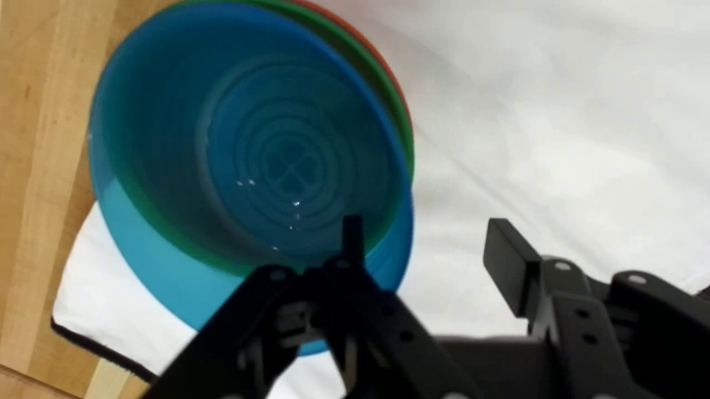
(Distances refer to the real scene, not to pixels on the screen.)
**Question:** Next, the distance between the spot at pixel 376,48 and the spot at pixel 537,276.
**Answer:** 12.2 centimeters

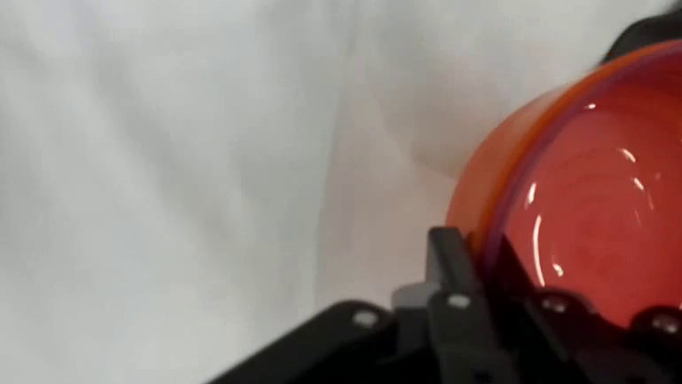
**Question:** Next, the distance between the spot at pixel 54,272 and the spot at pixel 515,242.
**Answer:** 15.7 centimeters

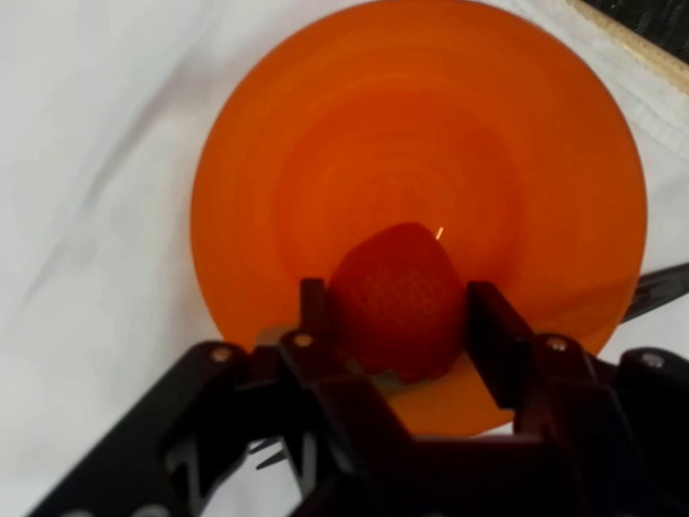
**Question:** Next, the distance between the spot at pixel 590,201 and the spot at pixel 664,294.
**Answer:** 4.8 centimeters

